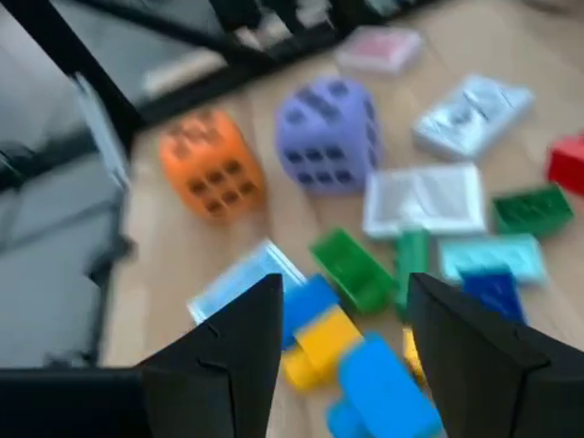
Estimate the distance from the camera to the spot at pixel (x=228, y=257). I need it in millimeters. Just the number.
382
What's the depth of the spot at pixel (x=450, y=191) in this frame, in millimeters? Just the number.
312
For this photo, is the spot at pixel (x=48, y=214) or the spot at pixel (x=304, y=368) closer to the camera?
spot at pixel (x=304, y=368)
Does the spot at pixel (x=305, y=79) or the spot at pixel (x=170, y=315) sit farther from the camera?
spot at pixel (x=305, y=79)
Give the depth of the spot at pixel (x=99, y=268) relative to the camera. I need it in millimeters. Just the number.
438
